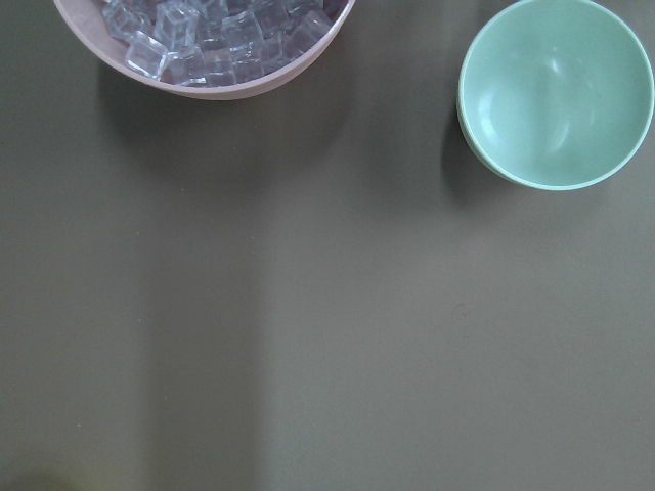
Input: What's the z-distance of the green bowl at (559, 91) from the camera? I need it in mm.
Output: Approximately 375 mm.
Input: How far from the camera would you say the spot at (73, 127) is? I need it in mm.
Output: Approximately 375 mm.
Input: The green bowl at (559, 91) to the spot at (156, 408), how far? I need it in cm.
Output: Approximately 40.7 cm.
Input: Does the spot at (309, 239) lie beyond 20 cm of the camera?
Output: Yes.
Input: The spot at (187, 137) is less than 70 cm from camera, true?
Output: Yes.
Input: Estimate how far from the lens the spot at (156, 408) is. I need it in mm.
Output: Approximately 375 mm.
